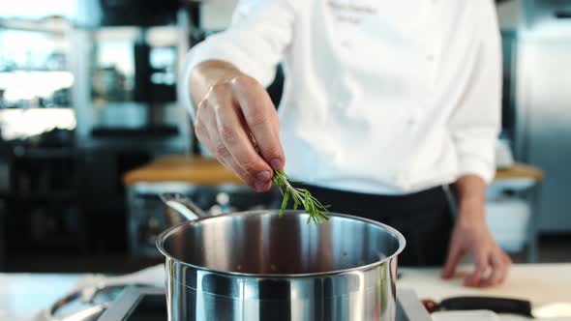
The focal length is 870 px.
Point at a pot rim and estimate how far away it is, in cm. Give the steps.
Location: (281, 276)
Opposite edges: (155, 243), (403, 247)
Size in pixels = √((403 - 155)² + (247 - 243)²) = 248 px
Actual size ≈ 22.5 cm
Distance from the camera = focal length · actual size / size in pixels = 870 · 22.5 / 248 = 78.9 cm
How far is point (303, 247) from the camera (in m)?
0.922
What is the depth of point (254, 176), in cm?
82.6
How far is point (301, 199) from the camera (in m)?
0.887
